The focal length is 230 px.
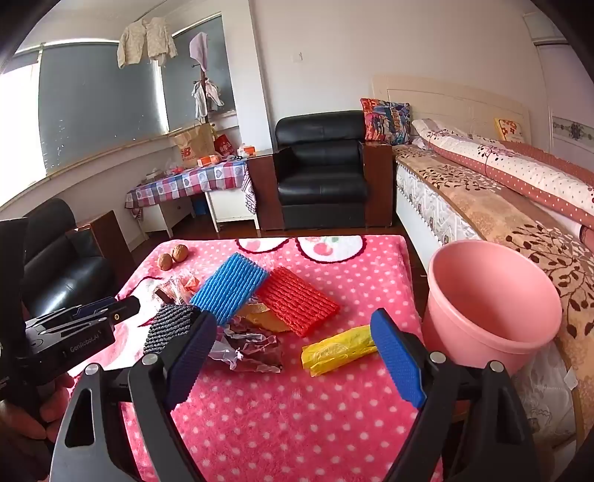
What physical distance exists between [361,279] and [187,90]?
262.4cm

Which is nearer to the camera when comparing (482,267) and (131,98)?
(482,267)

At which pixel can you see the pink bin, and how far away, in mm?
(456, 337), 192 mm

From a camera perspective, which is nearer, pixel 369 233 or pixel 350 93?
pixel 369 233

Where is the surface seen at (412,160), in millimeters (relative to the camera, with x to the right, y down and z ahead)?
(623, -487, 1034)

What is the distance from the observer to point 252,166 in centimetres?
139.0

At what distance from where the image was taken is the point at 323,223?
1.49 meters

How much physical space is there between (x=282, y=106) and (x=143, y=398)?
218.8 centimetres

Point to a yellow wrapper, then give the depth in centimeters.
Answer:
(337, 352), 20.0 centimeters

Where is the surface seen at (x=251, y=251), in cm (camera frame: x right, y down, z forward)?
(-8.1, 0.0, 41.8)

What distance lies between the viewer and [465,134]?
1.13m

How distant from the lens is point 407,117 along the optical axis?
1.40 meters

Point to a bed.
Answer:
(501, 208)

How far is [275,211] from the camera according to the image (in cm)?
152.9

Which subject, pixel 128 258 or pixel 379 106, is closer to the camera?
pixel 128 258

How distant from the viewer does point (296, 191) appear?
1.40 metres

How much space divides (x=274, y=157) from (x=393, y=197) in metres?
0.83

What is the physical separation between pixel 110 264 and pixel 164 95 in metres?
2.16

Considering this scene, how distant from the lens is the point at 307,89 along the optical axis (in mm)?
1636

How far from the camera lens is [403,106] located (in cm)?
138.5
